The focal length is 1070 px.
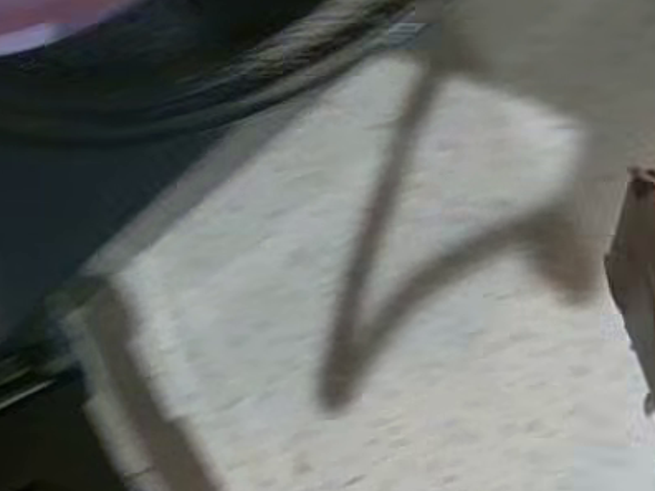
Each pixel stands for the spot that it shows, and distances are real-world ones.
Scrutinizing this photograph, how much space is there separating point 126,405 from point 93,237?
0.307ft

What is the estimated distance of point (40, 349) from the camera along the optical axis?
27.0cm

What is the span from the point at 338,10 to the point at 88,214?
0.076 meters

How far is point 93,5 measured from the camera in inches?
6.72

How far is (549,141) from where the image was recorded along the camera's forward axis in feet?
0.734

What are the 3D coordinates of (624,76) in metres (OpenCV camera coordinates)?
(0.055, -0.032, 0.214)

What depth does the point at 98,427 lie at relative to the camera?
27.4cm

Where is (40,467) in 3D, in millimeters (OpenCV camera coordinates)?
(-72, 55, 257)

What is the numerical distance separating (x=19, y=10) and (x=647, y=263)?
11.5 cm

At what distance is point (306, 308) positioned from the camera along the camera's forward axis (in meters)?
0.262

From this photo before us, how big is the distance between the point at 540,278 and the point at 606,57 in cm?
4.7

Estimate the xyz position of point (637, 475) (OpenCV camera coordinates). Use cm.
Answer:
(6.2, 4.8, 23.3)

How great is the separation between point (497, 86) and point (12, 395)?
0.137m

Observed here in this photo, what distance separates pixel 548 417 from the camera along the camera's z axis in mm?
240

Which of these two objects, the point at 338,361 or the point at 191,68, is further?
the point at 338,361

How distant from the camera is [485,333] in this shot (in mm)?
241

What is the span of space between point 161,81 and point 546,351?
0.105 metres

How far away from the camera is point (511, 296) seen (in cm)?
23.6

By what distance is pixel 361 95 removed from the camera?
242 mm
